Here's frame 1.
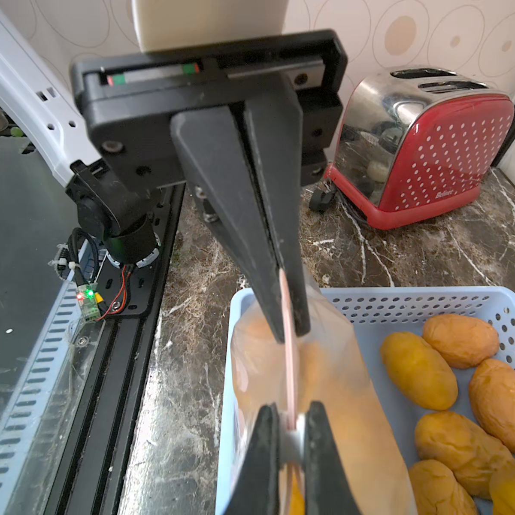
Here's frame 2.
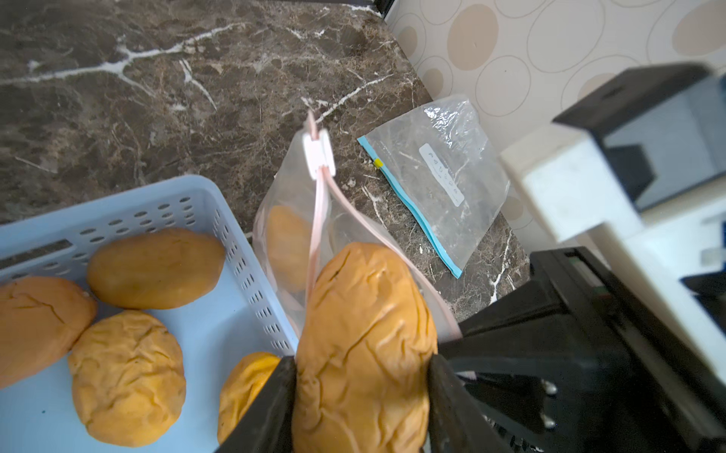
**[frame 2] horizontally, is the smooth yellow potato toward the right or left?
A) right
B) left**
B

